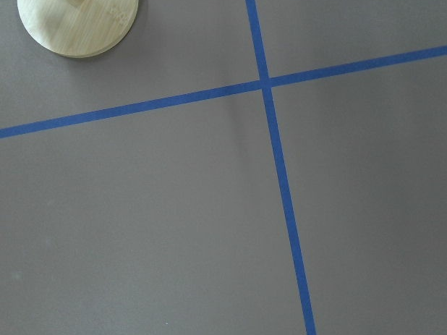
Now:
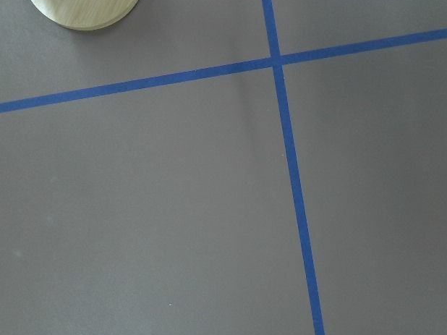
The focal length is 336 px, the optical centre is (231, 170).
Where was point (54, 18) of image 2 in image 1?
[49, 47]
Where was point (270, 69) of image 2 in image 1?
[260, 91]
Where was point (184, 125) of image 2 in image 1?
[177, 147]
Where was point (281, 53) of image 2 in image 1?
[270, 76]
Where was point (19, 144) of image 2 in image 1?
[17, 169]
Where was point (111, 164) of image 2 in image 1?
[106, 187]
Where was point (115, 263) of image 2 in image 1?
[112, 283]
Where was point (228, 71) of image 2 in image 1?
[219, 94]
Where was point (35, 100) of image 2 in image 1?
[32, 125]
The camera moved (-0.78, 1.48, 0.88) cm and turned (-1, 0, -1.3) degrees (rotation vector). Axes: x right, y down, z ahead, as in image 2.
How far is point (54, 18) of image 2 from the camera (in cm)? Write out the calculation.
Match in image 1: (49, 47)
Lens distortion: small
With the camera's turn undone = (49, 47) rotated by (1, 0, 1.3) degrees = (51, 36)
Shift in y = 36 - 18 = 18 px
Pixels from centre = 36 - 170 = -134 px
Depth = (focal length * move down - pixels from centre * move ahead) / shift = (336 * 1.48 - (-134) * 0.88) / 18 = (497.28 - (-117.92)) / 18 = 615.2 / 18 = 34.2 cm
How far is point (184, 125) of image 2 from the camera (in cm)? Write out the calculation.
Match in image 1: (177, 147)
Lens distortion: small
With the camera's turn undone = (177, 147) rotated by (1, 0, 1.3) degrees = (178, 140)
Shift in y = 140 - 125 = 15 px
Pixels from centre = 140 - 170 = -30 px
Depth = (focal length * move down - pixels from centre * move ahead) / shift = (336 * 1.48 - (-30) * 0.88) / 15 = (497.28 - (-26.4)) / 15 = 523.68 / 15 = 34.9 cm
